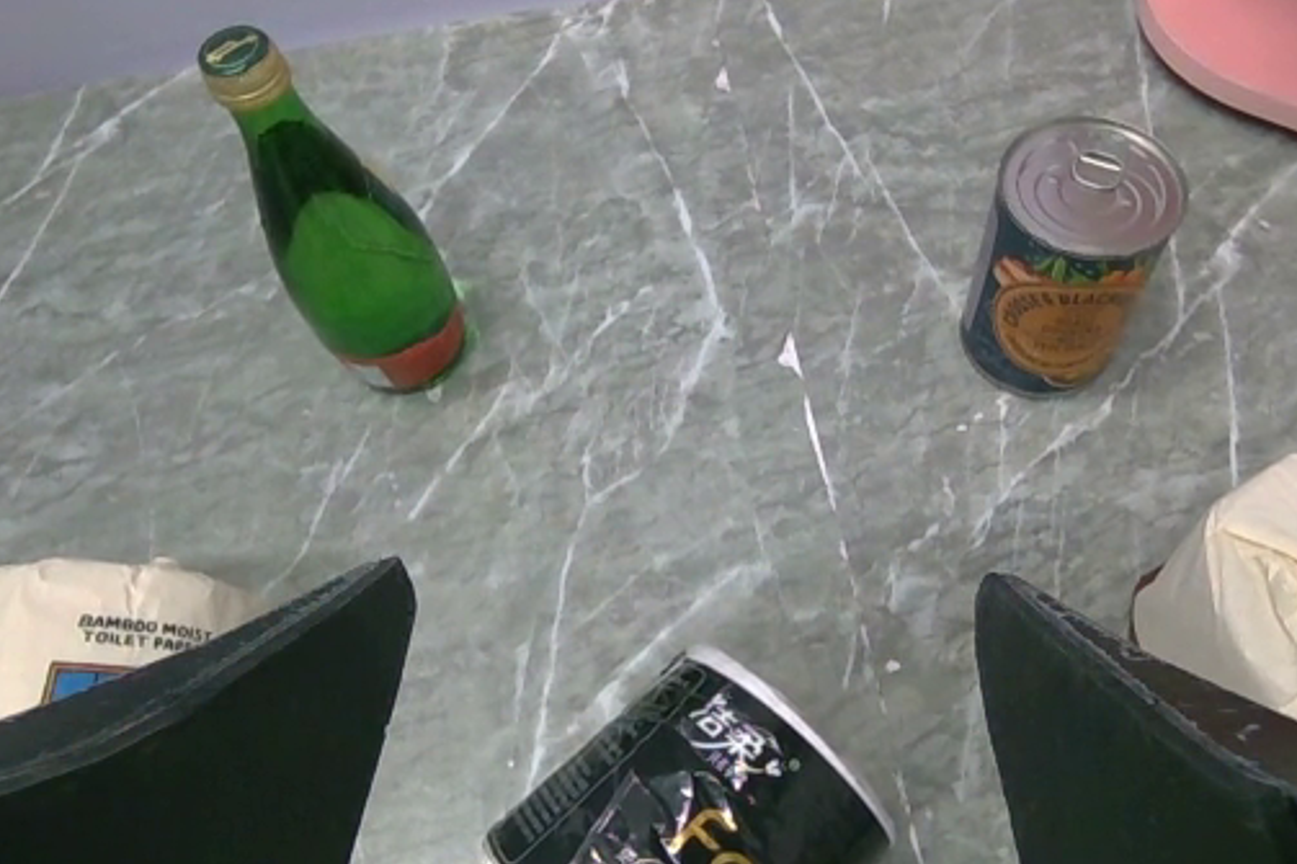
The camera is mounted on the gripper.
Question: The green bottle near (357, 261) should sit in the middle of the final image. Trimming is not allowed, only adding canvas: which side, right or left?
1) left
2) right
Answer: 1) left

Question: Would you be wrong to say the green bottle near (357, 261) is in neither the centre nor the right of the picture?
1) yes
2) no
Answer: 2) no

